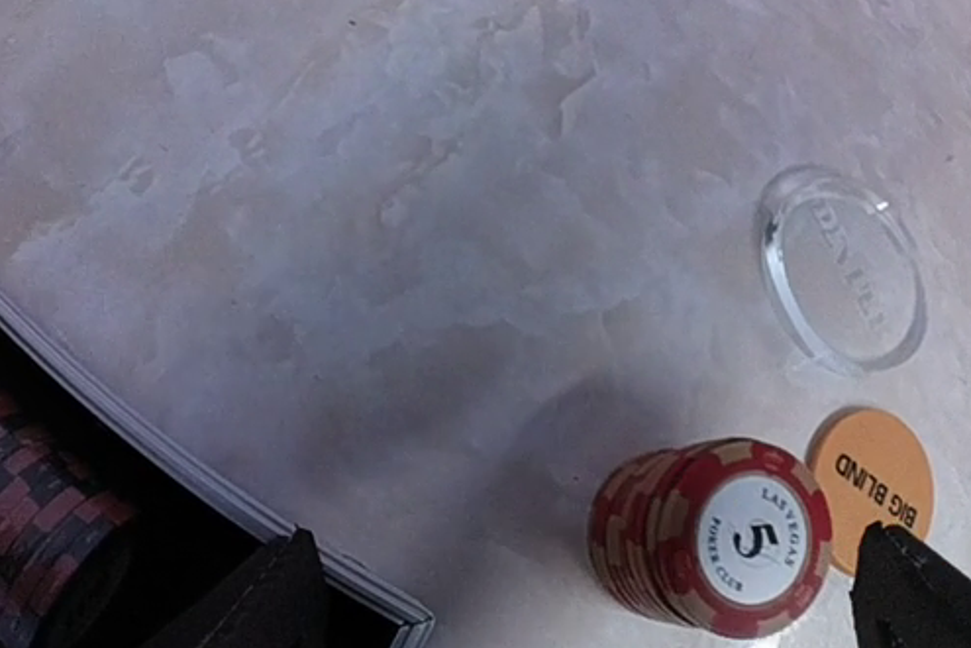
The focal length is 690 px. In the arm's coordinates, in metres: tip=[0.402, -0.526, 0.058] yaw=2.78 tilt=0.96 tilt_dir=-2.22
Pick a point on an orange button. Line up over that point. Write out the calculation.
Orange button: at (866, 458)
Going straight down, the gripper lands at: (501, 566)
Error right in the picture: about 0.103 m
Error up in the picture: about 0.023 m
Picture right, in the arm's axes = (cos(yaw), sin(yaw)) = (cos(2.78), sin(2.78)) = (-0.935, 0.354)
Picture up, in the arm's axes = (-sin(yaw), cos(yaw)) = (-0.354, -0.935)
Move = error right * picture right + error up * picture up = 0.103 * (-0.935, 0.354) + 0.023 * (-0.354, -0.935) = (-0.104, 0.015) m
New position = tip + move = (0.402, -0.526) + (-0.104, 0.015) = (0.298, -0.511) m
Distance to move = sqrt((-0.104)^2 + 0.015^2) = 0.105 m
Lined up already (within 0.02 m)? 0.105 >= 0.02, so no
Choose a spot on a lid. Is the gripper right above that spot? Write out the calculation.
Lid: at (836, 246)
Going straight down, the gripper lands at: (501, 566)
Error right in the picture: about 0.101 m
Error up in the picture: about 0.087 m
Picture right, in the arm's axes = (cos(yaw), sin(yaw)) = (cos(2.78), sin(2.78)) = (-0.935, 0.354)
Picture up, in the arm's axes = (-sin(yaw), cos(yaw)) = (-0.354, -0.935)
Move = error right * picture right + error up * picture up = 0.101 * (-0.935, 0.354) + 0.087 * (-0.354, -0.935) = (-0.125, -0.046) m
New position = tip + move = (0.402, -0.526) + (-0.125, -0.046) = (0.277, -0.572) m
Distance to move = sqrt((-0.125)^2 + (-0.046)^2) = 0.133 m
Lined up (within 0.02 m)? 0.133 >= 0.02, so no
